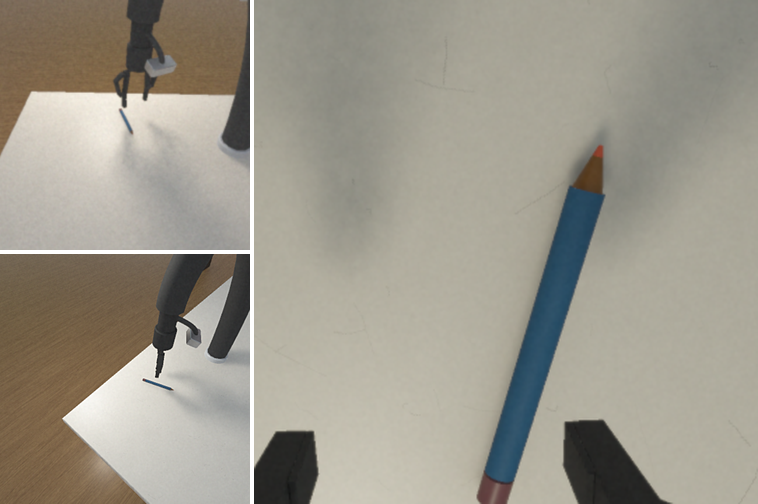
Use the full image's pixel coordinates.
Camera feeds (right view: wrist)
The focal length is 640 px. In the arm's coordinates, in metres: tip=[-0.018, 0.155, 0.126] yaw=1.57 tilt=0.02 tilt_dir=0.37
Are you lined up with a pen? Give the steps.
Pen: pixel (542, 332)
Where the gripper would land: (435, 368)
Gap right in the image: about 0.033 m
Gap up in the image: about 0.014 m
Image right, in the arm's axes = (cos(yaw), sin(yaw)) = (cos(1.57), sin(1.57)) = (0.001, 1.000)
Image up, in the arm's axes = (-sin(yaw), cos(yaw)) = (-1.000, 0.001)
Move = gap right * image right + gap up * image up = 0.033 * (0.001, 1.000) + 0.014 * (-1.000, 0.001) = (-0.014, 0.033) m
New position = tip + move = (-0.018, 0.155) + (-0.014, 0.033) = (-0.032, 0.188) m
Distance to move = sqrt((-0.014)^2 + 0.033^2) = 0.036 m
Lined up (within 0.02 m)? 0.036 >= 0.02, so no
